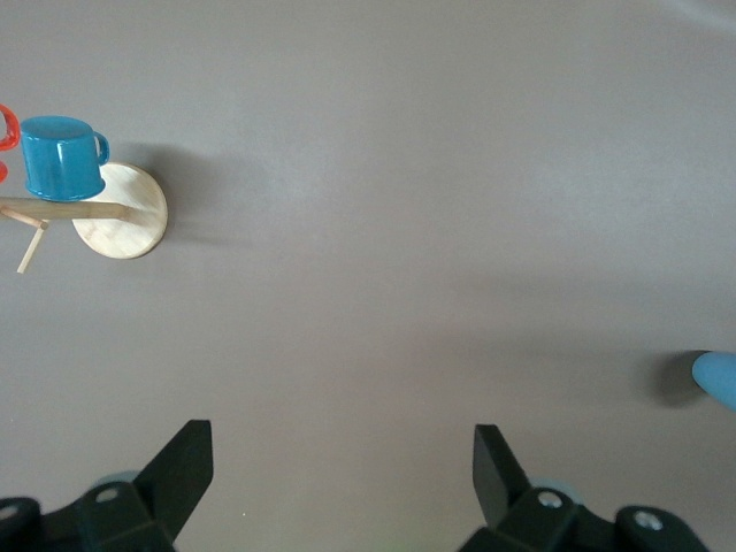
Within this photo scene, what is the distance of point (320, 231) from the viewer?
0.612 metres

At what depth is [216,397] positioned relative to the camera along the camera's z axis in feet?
2.132

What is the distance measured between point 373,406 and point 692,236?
50.1cm

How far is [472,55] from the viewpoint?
0.575m

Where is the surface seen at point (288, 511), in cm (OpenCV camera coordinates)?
(-12.7, 35.0, 67.4)

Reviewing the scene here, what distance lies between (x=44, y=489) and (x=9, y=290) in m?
0.308

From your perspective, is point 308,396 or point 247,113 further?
point 308,396

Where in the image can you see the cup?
(720, 378)

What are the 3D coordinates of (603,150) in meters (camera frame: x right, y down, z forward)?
(0.308, -0.174, 0.588)

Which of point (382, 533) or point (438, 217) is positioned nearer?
point (438, 217)

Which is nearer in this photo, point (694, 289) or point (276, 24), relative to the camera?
point (276, 24)

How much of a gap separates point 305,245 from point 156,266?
21.2 centimetres

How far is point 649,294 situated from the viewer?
2.018ft

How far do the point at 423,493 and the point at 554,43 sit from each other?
2.143ft

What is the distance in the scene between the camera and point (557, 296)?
61.8cm

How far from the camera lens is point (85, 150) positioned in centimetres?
47.3

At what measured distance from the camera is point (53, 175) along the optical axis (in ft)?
1.501

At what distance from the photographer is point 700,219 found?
1.962 ft
